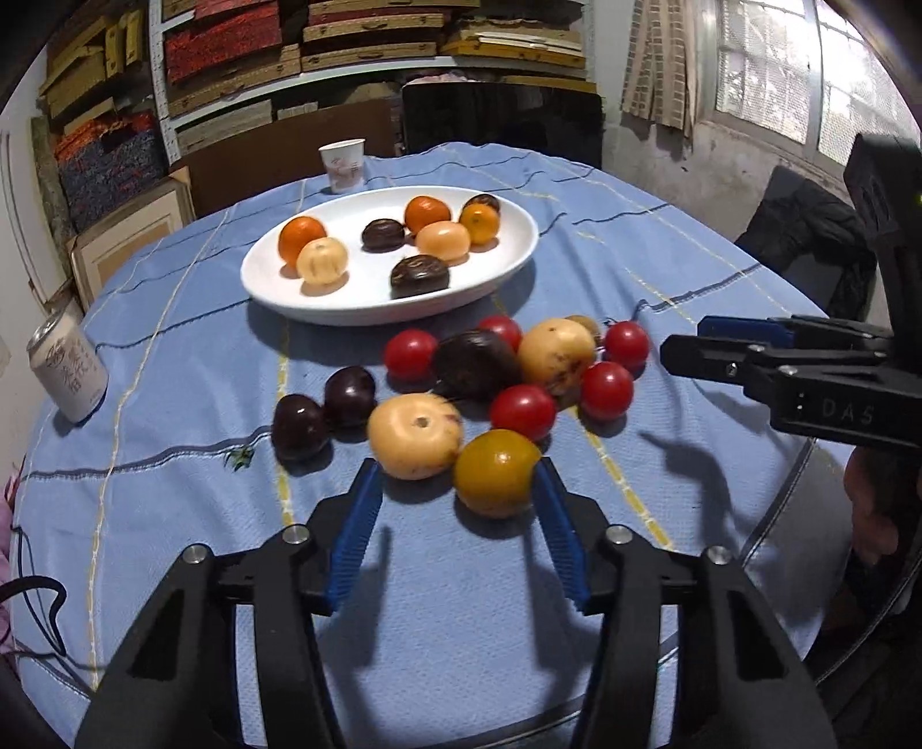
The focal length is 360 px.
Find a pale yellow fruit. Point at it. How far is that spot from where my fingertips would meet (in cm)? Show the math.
Where the fingertips would meet: pixel (454, 472), depth ≈ 13.1 cm
Pale yellow fruit: pixel (415, 435), depth ≈ 14.2 cm
Ahead = object depth − fingertip depth = 14.2 − 13.1 = 1.1 cm
Right of the fingertips ≈ -1.6 cm
Down from the fingertips ≈ -1.2 cm
Straight-line distance = √(ahead² + right² + down²) = √(1.1² + (-1.6)² + (-1.2)²) = 2.3 cm
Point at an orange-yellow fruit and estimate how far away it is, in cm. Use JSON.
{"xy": [497, 473], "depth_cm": 12.6}
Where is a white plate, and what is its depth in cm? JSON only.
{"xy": [507, 271], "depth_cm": 21.8}
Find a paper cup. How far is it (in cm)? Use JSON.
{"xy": [343, 165], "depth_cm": 45.7}
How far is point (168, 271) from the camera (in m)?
0.361
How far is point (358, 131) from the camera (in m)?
1.081
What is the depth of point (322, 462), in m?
0.165
